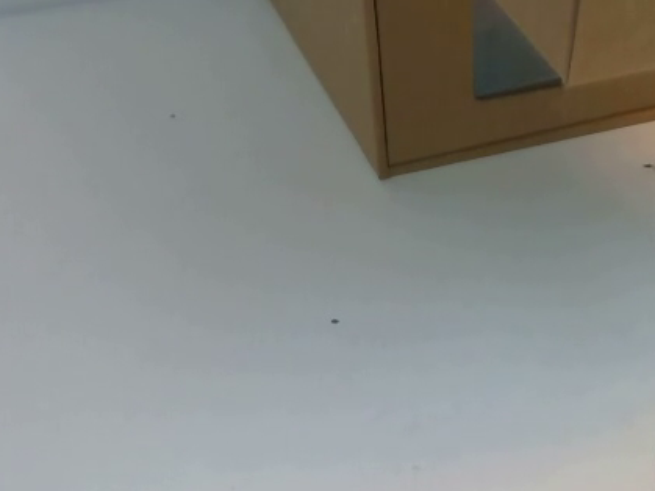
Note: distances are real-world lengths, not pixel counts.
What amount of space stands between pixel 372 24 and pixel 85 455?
211 millimetres

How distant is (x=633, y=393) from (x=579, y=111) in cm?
18.5

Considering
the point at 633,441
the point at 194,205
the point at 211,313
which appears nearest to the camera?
the point at 633,441

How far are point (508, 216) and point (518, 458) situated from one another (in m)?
0.139

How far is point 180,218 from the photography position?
17.17 inches

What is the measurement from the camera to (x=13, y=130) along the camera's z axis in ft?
1.708

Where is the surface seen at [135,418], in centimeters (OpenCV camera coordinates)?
(-6.6, 5.9, 33.4)

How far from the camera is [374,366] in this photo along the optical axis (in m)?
0.343

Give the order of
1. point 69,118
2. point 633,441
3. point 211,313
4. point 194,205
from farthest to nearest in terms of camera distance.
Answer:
1. point 69,118
2. point 194,205
3. point 211,313
4. point 633,441

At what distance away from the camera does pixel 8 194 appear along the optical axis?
1.530ft

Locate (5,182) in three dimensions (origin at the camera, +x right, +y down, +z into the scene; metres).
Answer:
(-0.158, -0.031, 0.477)

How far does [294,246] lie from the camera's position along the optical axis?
0.409m

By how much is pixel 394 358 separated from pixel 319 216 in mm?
102

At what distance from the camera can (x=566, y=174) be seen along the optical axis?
44.0cm

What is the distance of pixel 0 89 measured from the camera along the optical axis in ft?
1.857

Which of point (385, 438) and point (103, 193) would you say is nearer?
point (385, 438)

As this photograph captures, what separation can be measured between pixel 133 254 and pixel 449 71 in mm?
163

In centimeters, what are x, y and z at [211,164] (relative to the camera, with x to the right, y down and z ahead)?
(-5.8, -4.0, 47.4)

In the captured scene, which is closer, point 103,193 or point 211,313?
point 211,313

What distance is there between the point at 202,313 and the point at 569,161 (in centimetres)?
19.2

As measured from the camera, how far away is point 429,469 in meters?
0.303

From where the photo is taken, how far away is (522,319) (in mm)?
358

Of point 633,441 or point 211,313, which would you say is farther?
point 211,313
